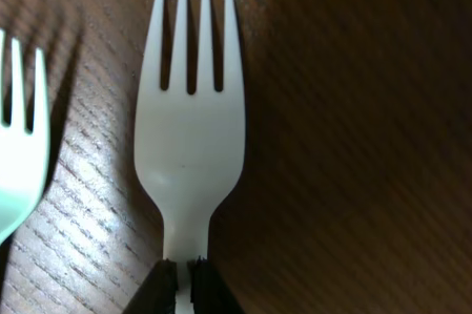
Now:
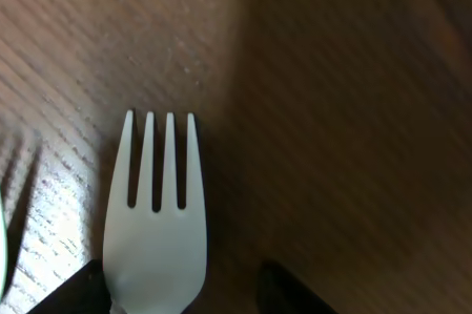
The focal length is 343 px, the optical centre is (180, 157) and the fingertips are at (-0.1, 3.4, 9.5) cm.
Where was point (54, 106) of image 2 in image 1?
out of view
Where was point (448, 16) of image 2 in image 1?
out of view
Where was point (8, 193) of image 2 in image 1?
[50, 80]
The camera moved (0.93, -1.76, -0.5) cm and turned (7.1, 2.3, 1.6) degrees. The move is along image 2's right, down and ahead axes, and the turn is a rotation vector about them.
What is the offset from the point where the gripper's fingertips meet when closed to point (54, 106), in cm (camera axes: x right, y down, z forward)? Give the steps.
Same point in image 1: out of view, so can't triangulate
Estimated depth: about 8.8 cm
Right of the camera = (x - centre x) * depth / focal length = (54 - 180) * 8.8 / 343 = -3.2 cm
Down from the camera = (y - centre y) * depth / focal length = (106 - 157) * 8.8 / 343 = -1.3 cm
Offset = (right, down, depth) - fingertips = (-3.2, -1.3, 8.8) - (-0.1, 3.4, 9.5) = (-3.1, -4.7, -0.7) cm
If I closed now, would that point be between the fingertips? no
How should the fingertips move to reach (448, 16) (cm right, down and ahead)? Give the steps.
Same point in image 1: out of view, so can't triangulate
Estimated depth: about 8.6 cm
Right of the camera = (x - centre x) * depth / focal length = (448 - 180) * 8.6 / 343 = 6.7 cm
Down from the camera = (y - centre y) * depth / focal length = (16 - 157) * 8.6 / 343 = -3.5 cm
Offset = (right, down, depth) - fingertips = (6.7, -3.5, 8.6) - (-0.1, 3.4, 9.5) = (6.8, -6.9, -0.9) cm
If I closed now, would that point be between the fingertips? no
